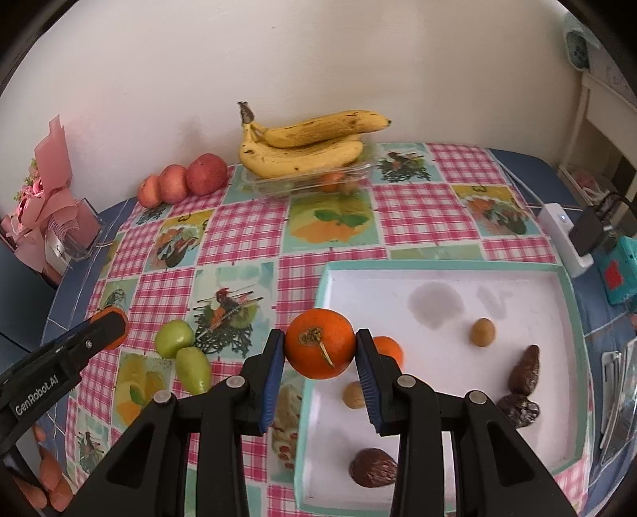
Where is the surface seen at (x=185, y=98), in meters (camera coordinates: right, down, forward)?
(-0.247, -0.328, 0.319)

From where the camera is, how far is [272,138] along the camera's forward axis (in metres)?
0.303

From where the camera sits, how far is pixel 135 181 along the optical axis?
1.514ft

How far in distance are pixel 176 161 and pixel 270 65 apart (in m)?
0.289

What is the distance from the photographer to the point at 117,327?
0.120 m

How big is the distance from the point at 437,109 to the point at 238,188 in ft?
1.282

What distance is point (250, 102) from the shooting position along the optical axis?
34.4 centimetres

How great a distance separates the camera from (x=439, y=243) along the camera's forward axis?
0.256 metres

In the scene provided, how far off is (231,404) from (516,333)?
264 mm

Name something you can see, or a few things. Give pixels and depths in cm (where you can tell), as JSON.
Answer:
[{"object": "white tray", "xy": [437, 265], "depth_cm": 22.2}, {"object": "power strip", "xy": [565, 238]}]

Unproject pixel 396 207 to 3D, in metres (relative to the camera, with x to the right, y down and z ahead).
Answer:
(0.103, -0.086, 0.300)

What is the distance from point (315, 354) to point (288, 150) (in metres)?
0.307

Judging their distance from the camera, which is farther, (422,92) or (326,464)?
(422,92)

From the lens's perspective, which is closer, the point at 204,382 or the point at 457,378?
the point at 457,378

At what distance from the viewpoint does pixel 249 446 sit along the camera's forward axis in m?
0.183

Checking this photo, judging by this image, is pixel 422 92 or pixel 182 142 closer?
pixel 422 92

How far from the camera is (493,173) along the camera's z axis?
316 millimetres

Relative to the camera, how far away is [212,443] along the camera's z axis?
0.049 metres
